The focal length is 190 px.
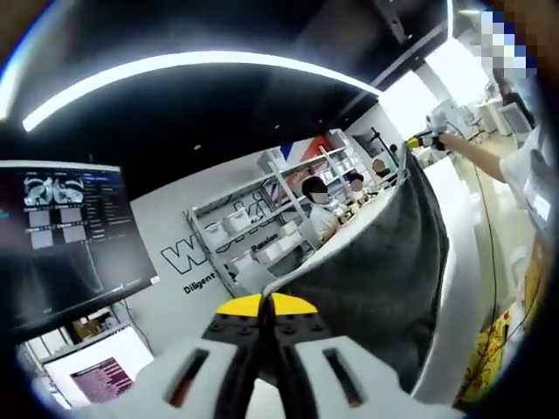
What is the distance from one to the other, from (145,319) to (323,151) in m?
4.546

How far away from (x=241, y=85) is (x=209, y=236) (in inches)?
79.77

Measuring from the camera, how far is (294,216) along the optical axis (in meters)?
3.562

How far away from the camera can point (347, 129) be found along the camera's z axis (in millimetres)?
5822

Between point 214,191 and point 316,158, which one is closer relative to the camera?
point 214,191

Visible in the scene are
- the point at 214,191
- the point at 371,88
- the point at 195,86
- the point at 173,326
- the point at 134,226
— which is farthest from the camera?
the point at 371,88

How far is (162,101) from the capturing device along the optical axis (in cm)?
148.4

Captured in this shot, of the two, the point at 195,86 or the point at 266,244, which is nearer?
the point at 195,86

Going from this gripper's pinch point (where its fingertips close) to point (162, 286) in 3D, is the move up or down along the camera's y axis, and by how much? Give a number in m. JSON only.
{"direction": "down", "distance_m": 1.033}

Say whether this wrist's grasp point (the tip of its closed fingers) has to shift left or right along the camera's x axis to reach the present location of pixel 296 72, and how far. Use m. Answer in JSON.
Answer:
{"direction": "right", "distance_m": 0.370}

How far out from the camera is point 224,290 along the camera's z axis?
254.7 cm

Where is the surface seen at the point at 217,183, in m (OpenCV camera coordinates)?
(-0.988, -0.466, 3.110)

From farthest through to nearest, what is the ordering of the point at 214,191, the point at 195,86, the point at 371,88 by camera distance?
the point at 371,88 > the point at 214,191 > the point at 195,86

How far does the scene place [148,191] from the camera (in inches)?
98.23

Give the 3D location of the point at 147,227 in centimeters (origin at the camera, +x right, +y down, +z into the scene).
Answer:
(-189.1, 25.6, 228.6)

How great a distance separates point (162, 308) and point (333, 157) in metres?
5.140

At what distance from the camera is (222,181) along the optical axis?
3171 millimetres

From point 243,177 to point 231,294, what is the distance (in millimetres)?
2082

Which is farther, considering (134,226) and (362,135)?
(362,135)

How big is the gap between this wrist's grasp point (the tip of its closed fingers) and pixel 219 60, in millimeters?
1821

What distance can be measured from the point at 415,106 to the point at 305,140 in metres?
4.023

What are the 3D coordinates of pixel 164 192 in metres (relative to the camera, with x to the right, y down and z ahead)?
(-1.767, -0.290, 2.616)

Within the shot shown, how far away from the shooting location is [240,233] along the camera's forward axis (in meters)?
2.271

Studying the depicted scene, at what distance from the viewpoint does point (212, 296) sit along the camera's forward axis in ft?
7.973

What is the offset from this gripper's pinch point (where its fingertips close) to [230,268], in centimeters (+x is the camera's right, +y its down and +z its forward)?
(-64.7, 82.3, 250.2)

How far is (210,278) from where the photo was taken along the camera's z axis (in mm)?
2514

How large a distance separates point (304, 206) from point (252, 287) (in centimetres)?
242.6
